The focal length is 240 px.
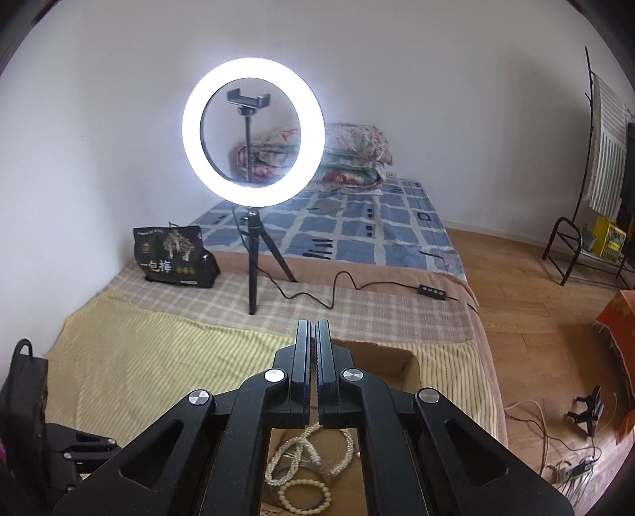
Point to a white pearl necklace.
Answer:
(296, 458)

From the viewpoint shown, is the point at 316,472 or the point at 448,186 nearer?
the point at 316,472

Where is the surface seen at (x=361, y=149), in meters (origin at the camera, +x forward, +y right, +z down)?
(0.949, 0.210, -0.489)

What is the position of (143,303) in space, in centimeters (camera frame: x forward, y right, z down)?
(48.3, -41.0, 9.6)

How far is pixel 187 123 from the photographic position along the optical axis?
1.083 feet

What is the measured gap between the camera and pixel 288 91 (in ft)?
0.893

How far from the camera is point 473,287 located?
1001 mm

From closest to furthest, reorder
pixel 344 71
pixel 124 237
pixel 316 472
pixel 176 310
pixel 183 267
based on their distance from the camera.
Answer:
pixel 316 472 → pixel 176 310 → pixel 183 267 → pixel 124 237 → pixel 344 71

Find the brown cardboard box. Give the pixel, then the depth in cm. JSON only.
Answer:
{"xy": [409, 367], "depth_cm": 31.7}

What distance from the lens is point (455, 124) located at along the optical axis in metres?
1.138

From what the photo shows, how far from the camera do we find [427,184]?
4.652ft

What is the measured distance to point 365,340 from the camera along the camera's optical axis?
418mm

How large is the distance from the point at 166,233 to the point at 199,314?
0.683ft

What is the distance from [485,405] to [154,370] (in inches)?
22.27

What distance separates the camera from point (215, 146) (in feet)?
3.211

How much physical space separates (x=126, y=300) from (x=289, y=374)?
615mm

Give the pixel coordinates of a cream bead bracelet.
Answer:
[304,494]

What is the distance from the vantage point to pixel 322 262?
617 millimetres

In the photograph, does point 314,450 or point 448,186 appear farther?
point 448,186

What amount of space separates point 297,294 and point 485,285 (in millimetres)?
1030
